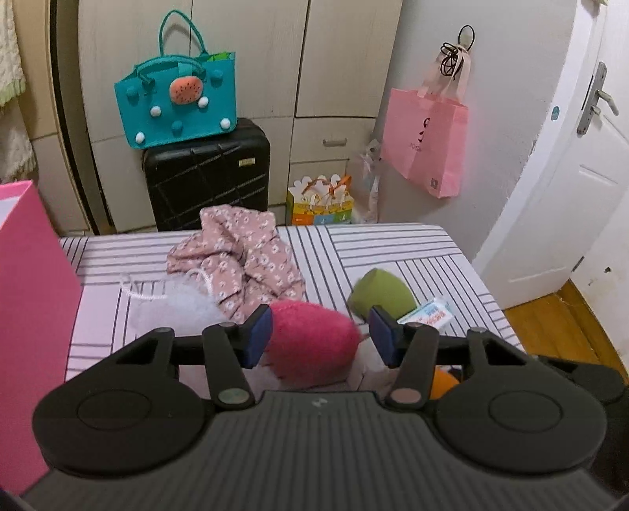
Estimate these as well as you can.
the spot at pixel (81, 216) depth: 0.920m
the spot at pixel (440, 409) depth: 0.052m
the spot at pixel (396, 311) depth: 0.202m
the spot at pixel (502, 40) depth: 0.490m
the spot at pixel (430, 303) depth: 0.195m
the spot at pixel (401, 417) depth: 0.051m
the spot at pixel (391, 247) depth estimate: 0.298m
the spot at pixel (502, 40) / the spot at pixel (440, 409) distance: 0.820m
